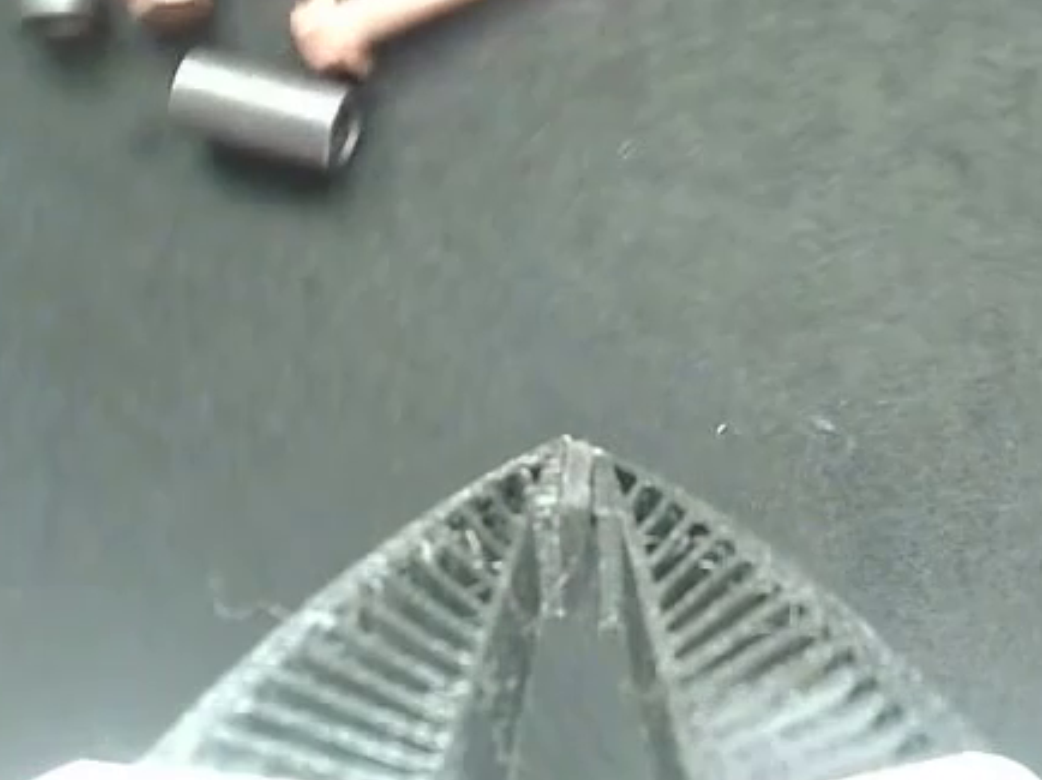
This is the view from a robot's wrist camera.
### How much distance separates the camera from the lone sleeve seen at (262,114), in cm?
22.4 centimetres

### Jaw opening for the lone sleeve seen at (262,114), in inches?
0.7 inches

